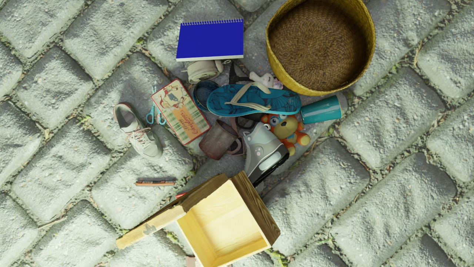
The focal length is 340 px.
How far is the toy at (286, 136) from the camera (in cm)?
110.2
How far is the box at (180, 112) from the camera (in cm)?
113.9
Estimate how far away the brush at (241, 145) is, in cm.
114.9
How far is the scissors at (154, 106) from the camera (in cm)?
117.0
